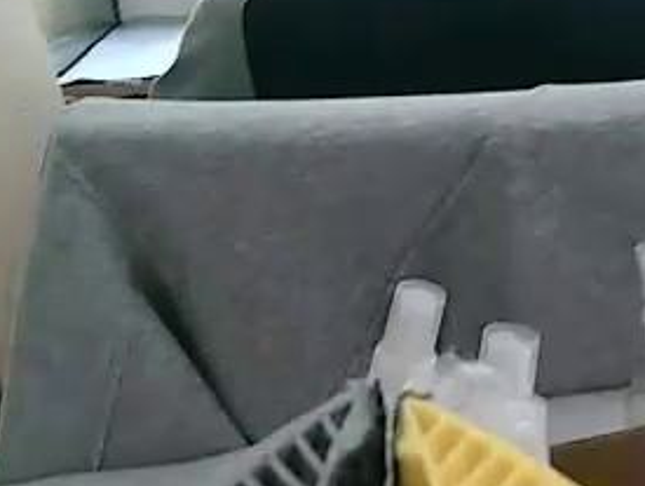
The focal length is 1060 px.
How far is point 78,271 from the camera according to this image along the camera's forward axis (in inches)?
22.76

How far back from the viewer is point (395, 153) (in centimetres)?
54.7

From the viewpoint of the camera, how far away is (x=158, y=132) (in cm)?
56.6

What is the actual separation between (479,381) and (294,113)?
0.240 meters

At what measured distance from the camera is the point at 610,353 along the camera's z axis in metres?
0.580

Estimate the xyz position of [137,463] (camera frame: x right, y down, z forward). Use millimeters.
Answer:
(-104, 125, 629)

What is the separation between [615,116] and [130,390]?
30.6 cm

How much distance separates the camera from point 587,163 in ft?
1.753

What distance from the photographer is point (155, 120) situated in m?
0.572

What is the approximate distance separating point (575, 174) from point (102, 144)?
244 mm

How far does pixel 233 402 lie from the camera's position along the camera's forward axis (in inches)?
24.23

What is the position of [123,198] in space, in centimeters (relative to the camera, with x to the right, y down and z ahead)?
(-10.1, -2.3, 56.0)

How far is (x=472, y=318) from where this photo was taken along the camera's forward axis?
575 mm

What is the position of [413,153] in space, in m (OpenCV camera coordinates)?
(0.047, -0.046, 0.545)

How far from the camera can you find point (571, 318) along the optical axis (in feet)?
1.865
